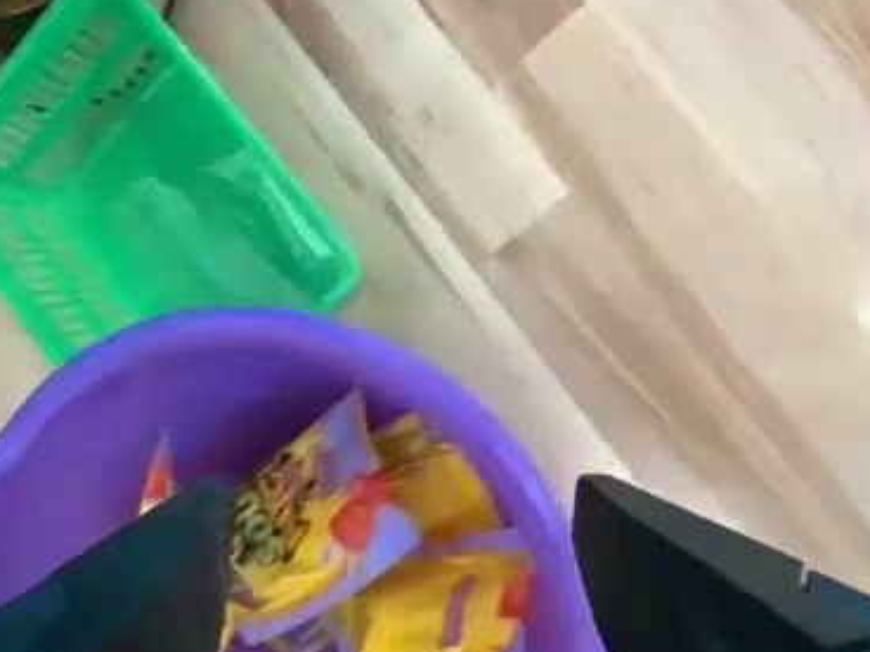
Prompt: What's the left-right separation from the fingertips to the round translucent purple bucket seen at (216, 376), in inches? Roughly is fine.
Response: left by 2

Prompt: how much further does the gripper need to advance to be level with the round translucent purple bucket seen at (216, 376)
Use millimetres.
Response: 95

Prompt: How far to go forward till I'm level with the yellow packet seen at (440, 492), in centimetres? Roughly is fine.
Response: 11

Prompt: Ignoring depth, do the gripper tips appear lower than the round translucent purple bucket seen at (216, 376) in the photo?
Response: yes

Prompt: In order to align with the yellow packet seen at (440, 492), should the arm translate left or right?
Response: right

